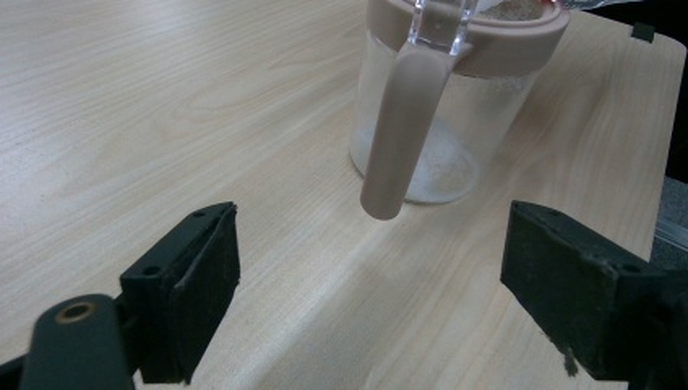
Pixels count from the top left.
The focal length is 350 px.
As for the spot at (636, 182) and the spot at (271, 259), the farther away is the spot at (636, 182).
Between the spot at (26, 236) and the spot at (567, 69), the one closer to the camera is the spot at (26, 236).
Between the spot at (451, 173) and the spot at (322, 299), the distance is 8.5 centimetres.
Measured from the camera, the closer of the spot at (451, 173) and the spot at (322, 299) is the spot at (322, 299).
The depth of the spot at (341, 238) is 16.8 centimetres.
